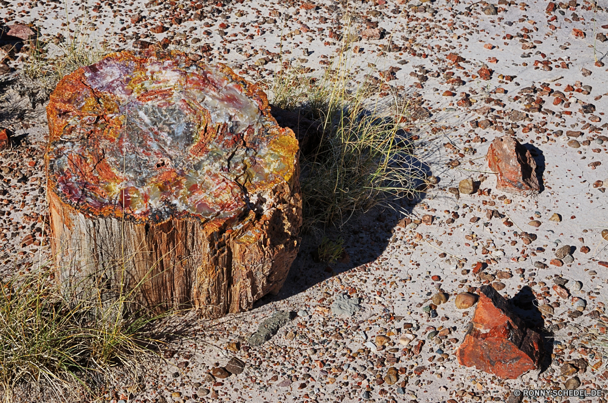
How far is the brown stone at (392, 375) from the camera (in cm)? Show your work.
Edges: (391, 367), (391, 384)
Actual span ≈ 8.1 cm
Span in pixels = 384 − 367 = 17 px
Focal length ≈ 630 px
Distance = focal length × actual span / span in pixels = 630 × 8.1 / 17 = 300.2 cm
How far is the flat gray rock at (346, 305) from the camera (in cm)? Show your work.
Edges: (330, 306), (359, 306)
Actual span ≈ 15.0 cm
Span in pixels = 359 − 330 = 29 px
Distance = focal length × actual span / span in pixels = 630 × 15.0 / 29 = 325.9 cm
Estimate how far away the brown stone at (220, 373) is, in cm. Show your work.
Edges: (211, 371), (230, 374)
Actual span ≈ 8.5 cm
Span in pixels = √((230 − 211)² + (374 − 371)²) = 19 px
Distance = focal length × actual span / span in pixels = 630 × 8.5 / 19 = 281.8 cm
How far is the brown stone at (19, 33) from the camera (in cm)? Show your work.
Edges: (8, 28), (36, 35)
Actual span ≈ 21.5 cm
Span in pixels = √((36 − 8)² + (35 − 28)²) = 29 px
Distance = focal length × actual span / span in pixels = 630 × 21.5 / 29 = 467.1 cm
